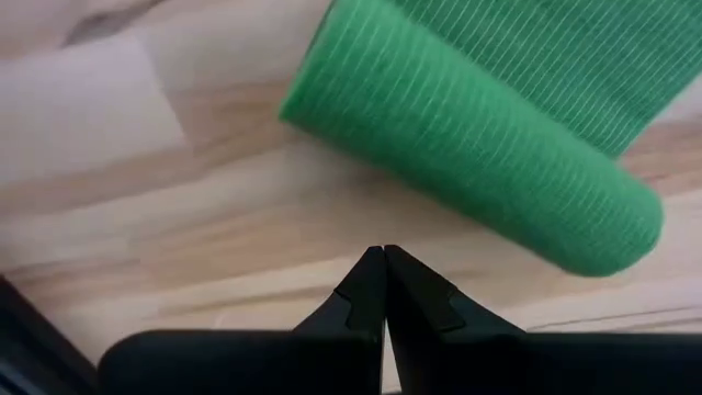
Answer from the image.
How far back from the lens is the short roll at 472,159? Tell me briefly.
Roughly 8.2 cm from the viewpoint.

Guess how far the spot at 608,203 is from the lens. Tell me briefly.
Approximately 9.0 cm.

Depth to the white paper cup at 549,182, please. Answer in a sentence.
The camera can't see the white paper cup from here.

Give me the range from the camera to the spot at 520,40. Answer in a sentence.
It's about 9.2 cm away.

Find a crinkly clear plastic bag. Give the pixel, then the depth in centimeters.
I can't tell, because I don't see any crinkly clear plastic bag.

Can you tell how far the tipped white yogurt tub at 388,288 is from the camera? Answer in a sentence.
This photo doesn't show any tipped white yogurt tub.

